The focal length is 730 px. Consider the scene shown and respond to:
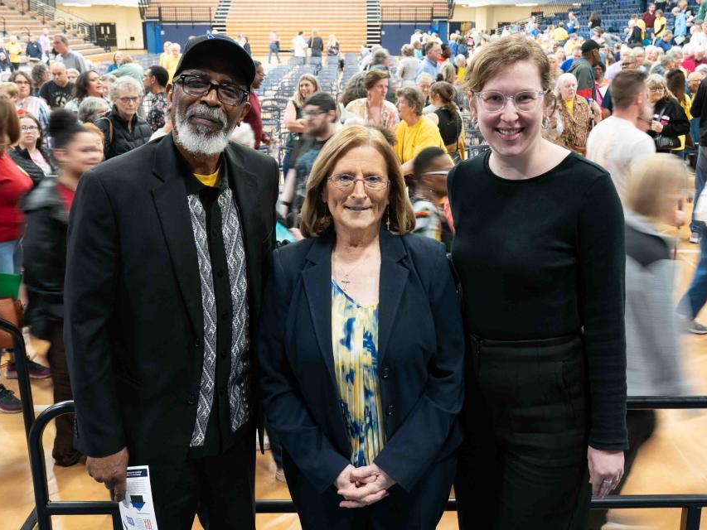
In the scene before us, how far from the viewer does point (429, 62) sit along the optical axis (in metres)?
10.0

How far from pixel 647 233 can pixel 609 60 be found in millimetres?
11868

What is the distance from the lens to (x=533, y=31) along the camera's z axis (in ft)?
77.0

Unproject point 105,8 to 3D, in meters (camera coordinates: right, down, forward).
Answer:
(-12.79, -13.24, 37.72)

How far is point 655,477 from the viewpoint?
3.30 m

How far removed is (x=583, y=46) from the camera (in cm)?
834

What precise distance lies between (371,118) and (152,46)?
2814 centimetres

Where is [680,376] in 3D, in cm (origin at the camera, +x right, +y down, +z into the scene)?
(107, 37, 239)

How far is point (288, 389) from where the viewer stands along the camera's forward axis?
5.79ft

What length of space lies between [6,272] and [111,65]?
11.1m

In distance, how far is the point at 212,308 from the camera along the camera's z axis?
1.69 metres

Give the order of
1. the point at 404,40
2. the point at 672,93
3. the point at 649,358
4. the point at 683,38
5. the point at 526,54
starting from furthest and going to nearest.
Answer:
the point at 404,40 > the point at 683,38 > the point at 672,93 > the point at 649,358 > the point at 526,54

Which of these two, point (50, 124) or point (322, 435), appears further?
point (50, 124)

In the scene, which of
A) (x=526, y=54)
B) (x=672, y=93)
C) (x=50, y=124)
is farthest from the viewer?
(x=672, y=93)

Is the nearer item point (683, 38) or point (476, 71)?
point (476, 71)

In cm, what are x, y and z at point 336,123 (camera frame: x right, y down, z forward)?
(-10, -88, 455)

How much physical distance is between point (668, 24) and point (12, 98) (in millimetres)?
17676

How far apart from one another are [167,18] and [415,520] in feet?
110

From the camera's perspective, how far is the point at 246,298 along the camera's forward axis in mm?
1770

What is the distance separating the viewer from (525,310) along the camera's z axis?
1.67 m

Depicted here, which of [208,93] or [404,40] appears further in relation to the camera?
[404,40]

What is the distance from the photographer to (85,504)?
209cm

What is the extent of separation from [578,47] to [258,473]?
31.9 ft
